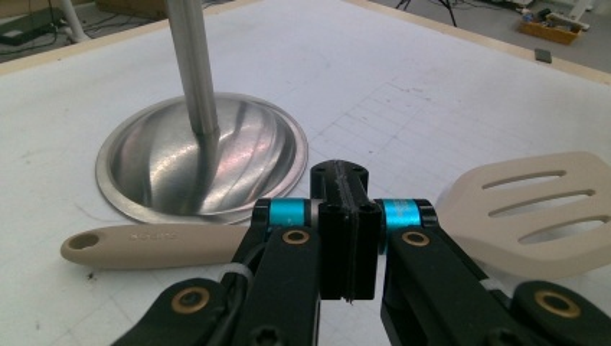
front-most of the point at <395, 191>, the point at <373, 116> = point at <395, 191>
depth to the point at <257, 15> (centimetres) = 43.6
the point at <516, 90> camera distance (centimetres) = 34.1
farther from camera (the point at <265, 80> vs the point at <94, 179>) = point at <265, 80>
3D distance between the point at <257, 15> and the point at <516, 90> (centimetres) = 34.0
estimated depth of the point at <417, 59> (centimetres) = 37.3
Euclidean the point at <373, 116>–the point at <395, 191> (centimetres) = 8.9
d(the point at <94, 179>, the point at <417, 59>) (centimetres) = 35.0
